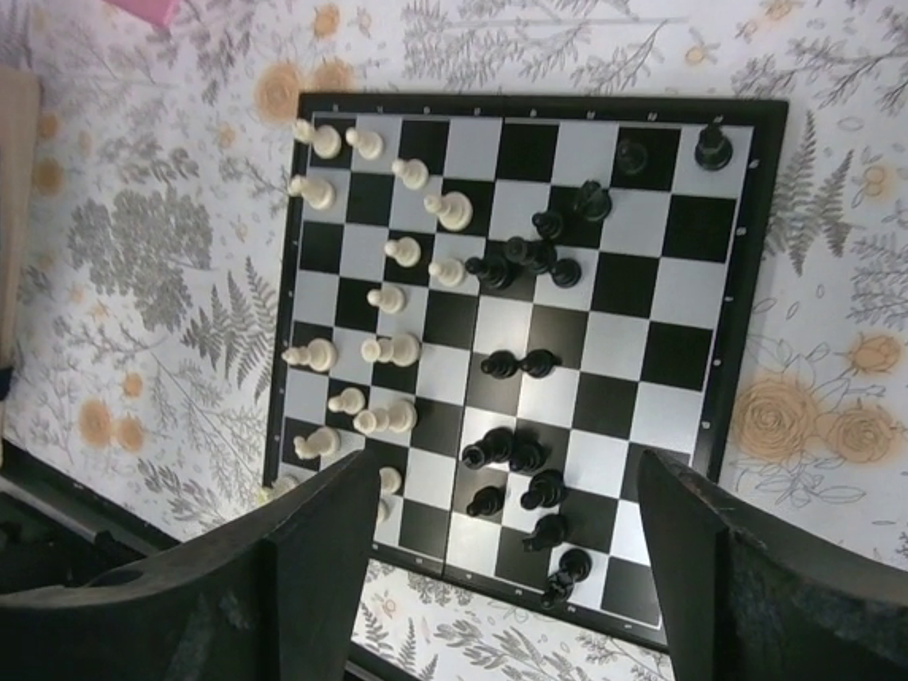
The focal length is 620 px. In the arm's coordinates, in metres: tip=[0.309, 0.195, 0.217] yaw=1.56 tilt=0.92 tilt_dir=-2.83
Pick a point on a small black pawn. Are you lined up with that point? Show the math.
Small black pawn: pixel (545, 492)
Going straight down, the gripper lands at: (646, 420)
Error right in the picture ~ -0.053 m
Error up in the picture ~ -0.040 m
Picture right, in the arm's axes = (cos(yaw), sin(yaw)) = (cos(1.56), sin(1.56)) = (0.011, 1.000)
Picture up, in the arm's axes = (-sin(yaw), cos(yaw)) = (-1.000, 0.011)
Move = error right * picture right + error up * picture up = -0.053 * (0.011, 1.000) + (-0.040) * (-1.000, 0.011) = (0.039, -0.053) m
Target = tip + move = (0.309, 0.195) + (0.039, -0.053) = (0.348, 0.142) m
Distance to move = sqrt(0.039**2 + (-0.053)**2) = 0.066 m
Lined up (within 0.02 m)? 0.066 >= 0.02, so no
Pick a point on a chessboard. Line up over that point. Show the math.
Chessboard: pixel (643, 337)
Going straight down, the gripper lands at: (646, 420)
Error right in the picture ~ -0.001 m
Error up in the picture ~ 0.042 m
Picture right, in the arm's axes = (cos(yaw), sin(yaw)) = (cos(1.56), sin(1.56)) = (0.011, 1.000)
Picture up, in the arm's axes = (-sin(yaw), cos(yaw)) = (-1.000, 0.011)
Move = error right * picture right + error up * picture up = -0.001 * (0.011, 1.000) + 0.042 * (-1.000, 0.011) = (-0.042, -0.001) m
Target = tip + move = (0.309, 0.195) + (-0.042, -0.001) = (0.267, 0.194) m
Distance to move = sqrt((-0.042)**2 + (-0.001)**2) = 0.042 m
Lined up already (within 0.02 m)? 0.042 >= 0.02, so no
